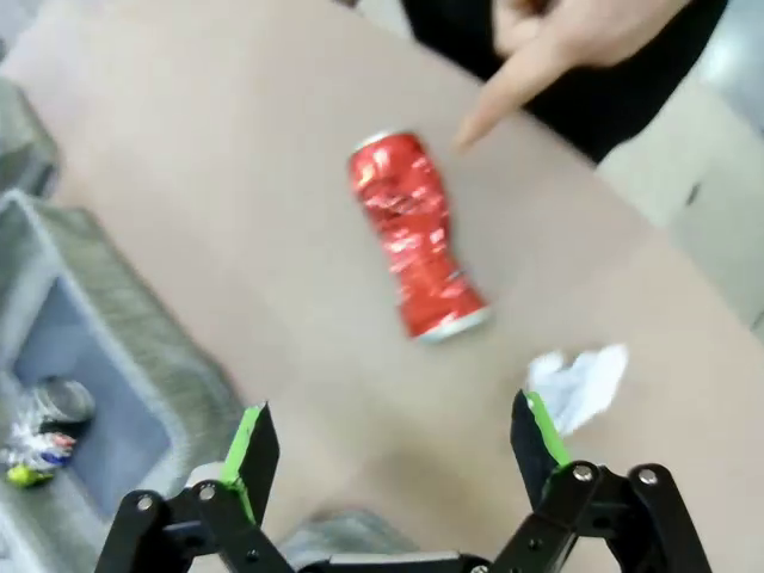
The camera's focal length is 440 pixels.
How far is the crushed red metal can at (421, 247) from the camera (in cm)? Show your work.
True span ≈ 12.2 cm
Edges: (378, 135), (454, 334)
Apparent span = sqrt((454 - 378)^2 + (334 - 135)^2) = 213 px
Depth = focal length * true span / apparent span = 440 * 12.2 / 213 = 25.2 cm
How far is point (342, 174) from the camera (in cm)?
30.2
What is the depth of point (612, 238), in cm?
26.5
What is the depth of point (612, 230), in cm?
26.5
